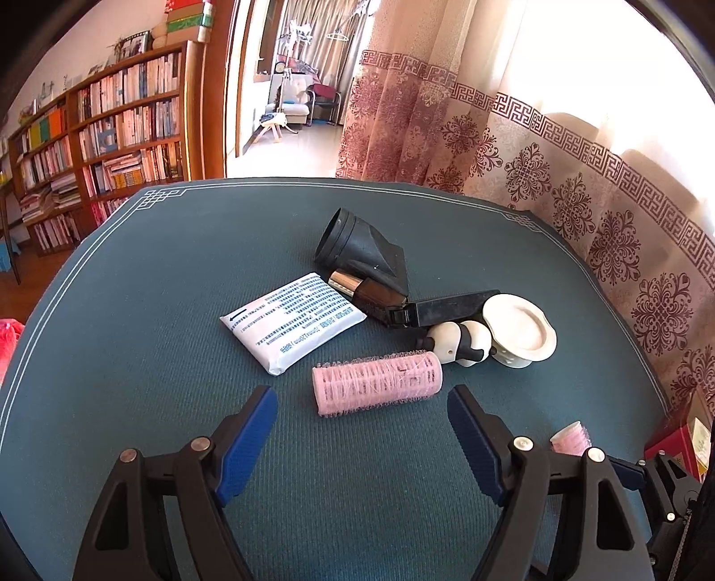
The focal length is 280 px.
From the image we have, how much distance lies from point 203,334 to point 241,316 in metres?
0.033

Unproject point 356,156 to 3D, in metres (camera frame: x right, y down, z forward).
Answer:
(-0.015, -0.432, 0.665)

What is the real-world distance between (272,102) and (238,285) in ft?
13.633

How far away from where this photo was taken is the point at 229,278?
20.7 centimetres

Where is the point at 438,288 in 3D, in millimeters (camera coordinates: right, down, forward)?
(69, -23, 240)

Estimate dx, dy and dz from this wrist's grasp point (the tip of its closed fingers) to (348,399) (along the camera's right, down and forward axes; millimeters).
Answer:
(-6, 8, 3)

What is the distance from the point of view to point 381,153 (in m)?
0.612

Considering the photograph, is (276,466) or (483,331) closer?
(276,466)

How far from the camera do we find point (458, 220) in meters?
0.367

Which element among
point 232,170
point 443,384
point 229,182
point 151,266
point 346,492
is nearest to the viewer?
point 346,492

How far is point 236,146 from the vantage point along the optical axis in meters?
2.085

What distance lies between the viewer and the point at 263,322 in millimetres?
159

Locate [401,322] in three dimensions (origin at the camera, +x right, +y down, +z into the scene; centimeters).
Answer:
(2.5, 0.6, 17.2)

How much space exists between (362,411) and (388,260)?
4.86 inches

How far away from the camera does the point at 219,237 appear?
24.7 cm

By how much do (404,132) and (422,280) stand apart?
0.531 m

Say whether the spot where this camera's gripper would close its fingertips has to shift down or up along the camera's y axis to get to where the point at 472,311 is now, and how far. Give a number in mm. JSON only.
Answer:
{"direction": "up", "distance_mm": 36}

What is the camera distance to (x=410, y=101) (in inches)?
19.90

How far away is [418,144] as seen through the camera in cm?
57.3

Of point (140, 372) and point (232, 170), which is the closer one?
point (140, 372)

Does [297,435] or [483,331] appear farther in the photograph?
[483,331]

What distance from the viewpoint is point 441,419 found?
150mm

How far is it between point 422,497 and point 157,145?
1.655m

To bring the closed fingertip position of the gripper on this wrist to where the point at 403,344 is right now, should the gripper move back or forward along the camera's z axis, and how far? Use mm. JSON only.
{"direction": "forward", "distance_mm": 57}

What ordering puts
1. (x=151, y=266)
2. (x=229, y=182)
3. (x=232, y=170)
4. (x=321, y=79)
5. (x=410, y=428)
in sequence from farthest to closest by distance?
(x=321, y=79), (x=232, y=170), (x=229, y=182), (x=151, y=266), (x=410, y=428)

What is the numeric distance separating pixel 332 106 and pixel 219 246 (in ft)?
15.076

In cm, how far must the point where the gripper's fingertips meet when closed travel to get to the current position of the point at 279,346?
5.3
